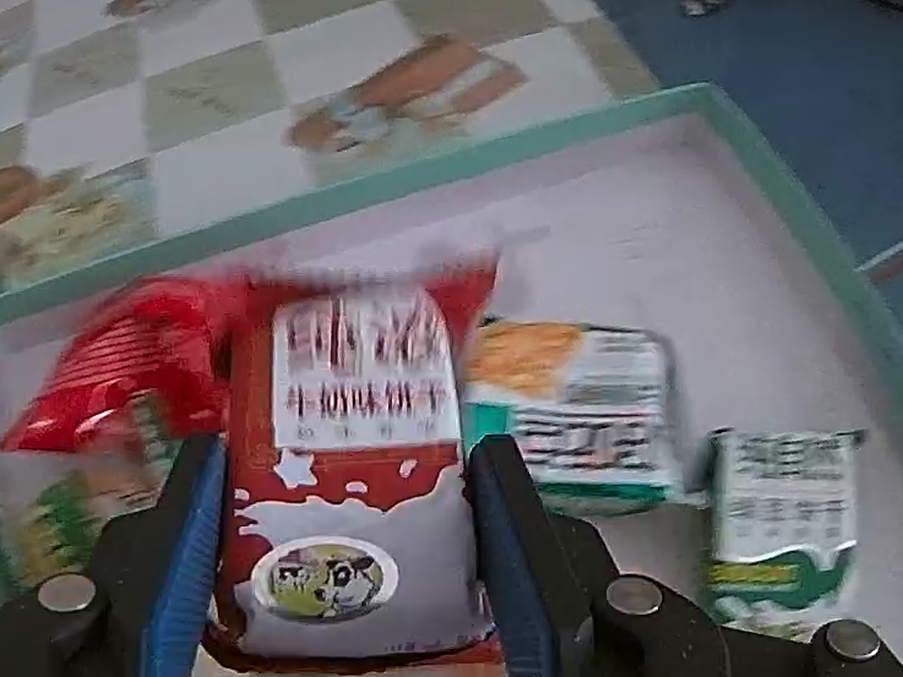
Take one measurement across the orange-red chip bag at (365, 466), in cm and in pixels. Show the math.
Actual span ~ 3.6 cm
Edge pixels: (229, 465), (463, 467)
Span in the image = sqrt((463 - 229)**2 + (467 - 465)**2) = 234 px
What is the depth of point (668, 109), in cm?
26.3
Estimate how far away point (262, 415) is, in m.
0.118
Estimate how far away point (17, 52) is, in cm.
41.7
